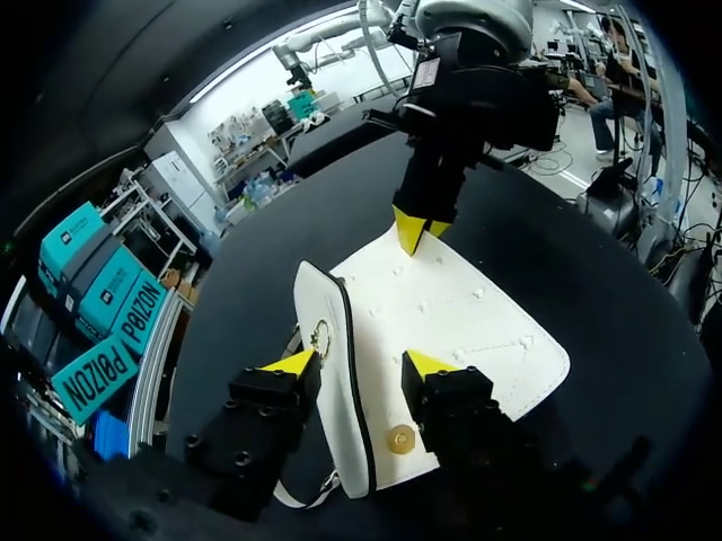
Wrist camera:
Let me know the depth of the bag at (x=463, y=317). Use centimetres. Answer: 13.9 centimetres
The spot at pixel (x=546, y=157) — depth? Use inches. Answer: 53.2 inches
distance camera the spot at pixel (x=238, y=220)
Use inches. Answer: 150.3 inches
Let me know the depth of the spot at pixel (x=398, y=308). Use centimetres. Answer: 17.3 centimetres
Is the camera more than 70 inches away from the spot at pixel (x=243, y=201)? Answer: yes
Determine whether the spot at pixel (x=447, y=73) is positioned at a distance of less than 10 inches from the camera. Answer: yes
